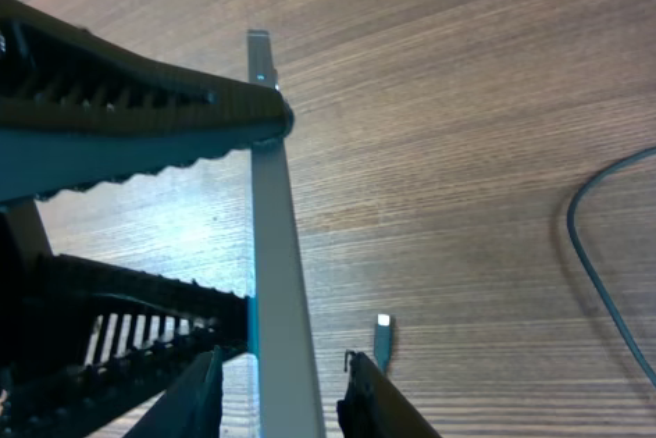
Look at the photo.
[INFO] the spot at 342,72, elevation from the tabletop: 0.0 centimeters
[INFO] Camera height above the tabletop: 32.9 centimeters
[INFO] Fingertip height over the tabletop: 23.8 centimeters
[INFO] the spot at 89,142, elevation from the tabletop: 27.6 centimeters
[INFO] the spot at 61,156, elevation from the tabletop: 27.8 centimeters
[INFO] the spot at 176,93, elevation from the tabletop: 25.6 centimeters
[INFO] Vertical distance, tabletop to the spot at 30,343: 23.5 centimeters
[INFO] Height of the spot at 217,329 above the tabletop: 20.8 centimeters
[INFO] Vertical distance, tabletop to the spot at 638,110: 0.0 centimeters
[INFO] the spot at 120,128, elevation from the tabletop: 27.2 centimeters
